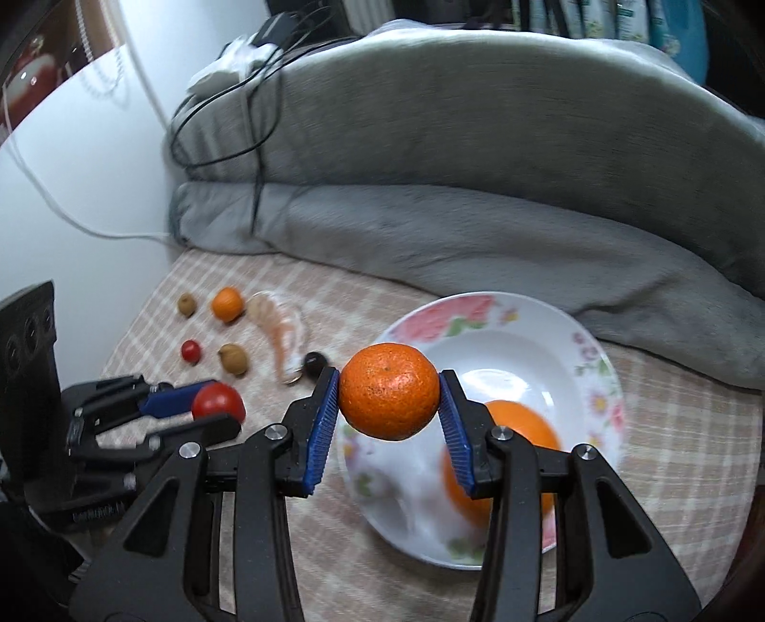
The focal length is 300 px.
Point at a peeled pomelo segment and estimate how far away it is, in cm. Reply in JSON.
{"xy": [269, 309], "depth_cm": 25.9}
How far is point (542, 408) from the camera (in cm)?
16.9
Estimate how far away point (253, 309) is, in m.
0.277
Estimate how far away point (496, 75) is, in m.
0.136
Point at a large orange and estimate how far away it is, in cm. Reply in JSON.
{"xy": [388, 383], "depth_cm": 10.3}
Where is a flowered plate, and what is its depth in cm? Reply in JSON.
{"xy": [508, 346], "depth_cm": 19.4}
